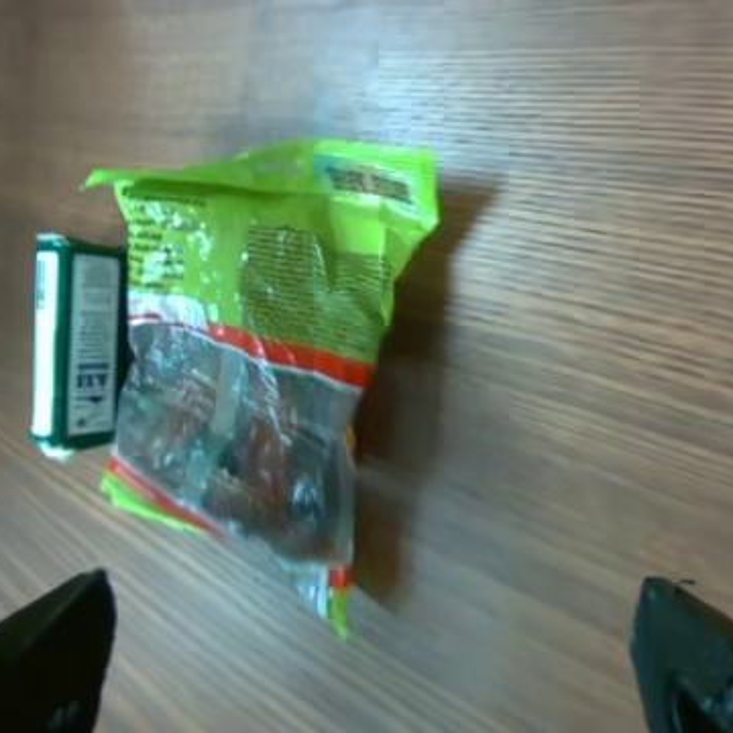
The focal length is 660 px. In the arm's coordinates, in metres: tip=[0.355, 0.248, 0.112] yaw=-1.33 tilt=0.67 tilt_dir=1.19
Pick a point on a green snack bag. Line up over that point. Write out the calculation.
Green snack bag: pixel (261, 367)
Where the gripper would land: (595, 461)
Offset right in the picture ~ -0.110 m
Offset up in the picture ~ 0.026 m
Picture right, in the arm's axes = (cos(yaw), sin(yaw)) = (cos(-1.33), sin(-1.33)) = (0.238, -0.971)
Picture up, in the arm's axes = (-sin(yaw), cos(yaw)) = (0.971, 0.238)
Move = offset right * picture right + offset up * picture up = -0.110 * (0.238, -0.971) + 0.026 * (0.971, 0.238) = (-0.001, 0.113) m
New position = tip + move = (0.355, 0.248) + (-0.001, 0.113) = (0.354, 0.361) m
Length of the move = sqrt((-0.001)**2 + 0.113**2) = 0.113 m
Lined up before the move (within 0.02 m)? 0.113 >= 0.02, so no
